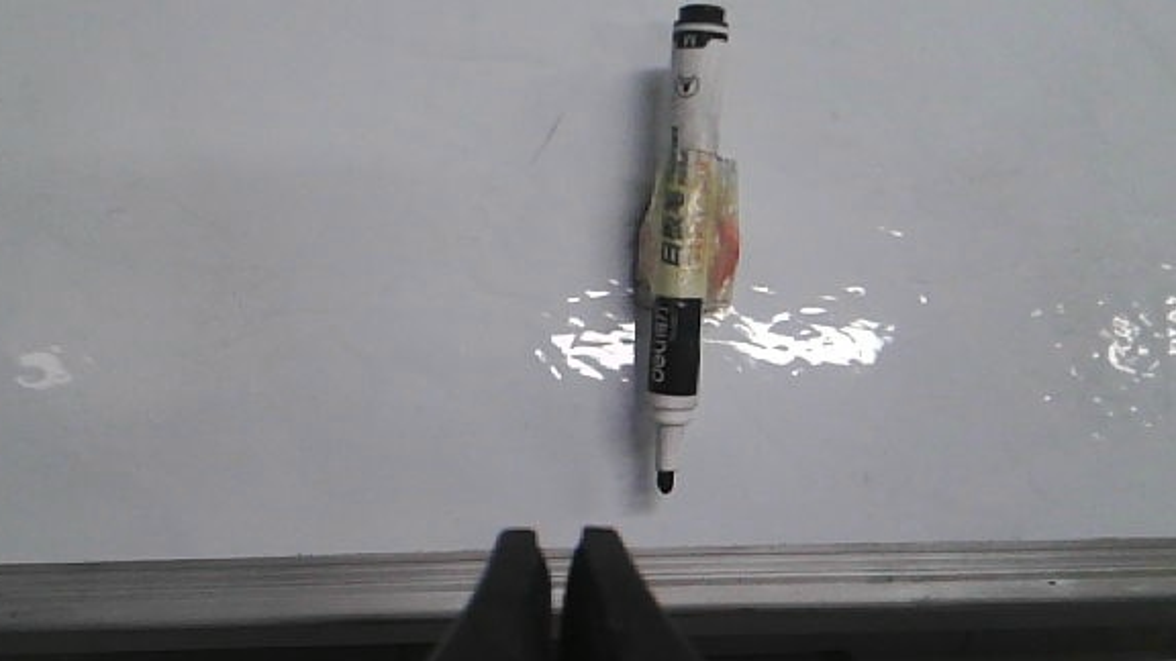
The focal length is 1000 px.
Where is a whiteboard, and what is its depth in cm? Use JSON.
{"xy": [274, 237], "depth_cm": 29.1}
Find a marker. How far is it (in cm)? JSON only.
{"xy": [680, 237], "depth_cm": 27.3}
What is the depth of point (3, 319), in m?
0.285
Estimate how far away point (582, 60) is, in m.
0.297
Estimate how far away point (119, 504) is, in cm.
28.9
